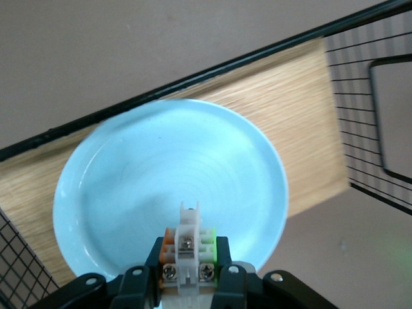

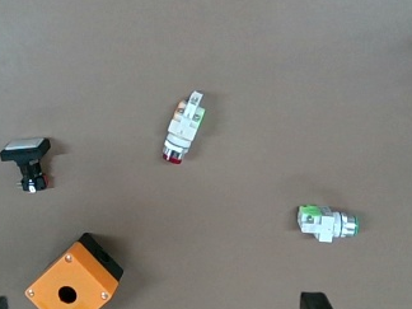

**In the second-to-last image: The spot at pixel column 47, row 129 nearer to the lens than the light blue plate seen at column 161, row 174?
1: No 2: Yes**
1: No

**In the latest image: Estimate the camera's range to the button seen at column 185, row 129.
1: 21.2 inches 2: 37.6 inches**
1: 21.2 inches

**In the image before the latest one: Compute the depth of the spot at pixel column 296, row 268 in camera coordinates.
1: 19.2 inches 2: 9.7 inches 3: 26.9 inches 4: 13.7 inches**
1: 19.2 inches

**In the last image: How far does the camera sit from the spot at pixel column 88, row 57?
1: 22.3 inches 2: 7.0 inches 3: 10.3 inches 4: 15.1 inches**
1: 22.3 inches

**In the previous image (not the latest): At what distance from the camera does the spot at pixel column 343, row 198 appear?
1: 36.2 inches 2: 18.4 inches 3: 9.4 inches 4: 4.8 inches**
2: 18.4 inches

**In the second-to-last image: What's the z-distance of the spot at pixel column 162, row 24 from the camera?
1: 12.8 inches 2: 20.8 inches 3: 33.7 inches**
1: 12.8 inches

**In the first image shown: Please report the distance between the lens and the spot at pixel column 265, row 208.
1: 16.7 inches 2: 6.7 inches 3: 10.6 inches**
3: 10.6 inches

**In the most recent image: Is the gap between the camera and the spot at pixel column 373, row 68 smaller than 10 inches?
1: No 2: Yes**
1: No

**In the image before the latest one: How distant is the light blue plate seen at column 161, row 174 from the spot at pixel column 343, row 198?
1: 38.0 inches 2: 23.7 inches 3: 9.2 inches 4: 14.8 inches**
4: 14.8 inches

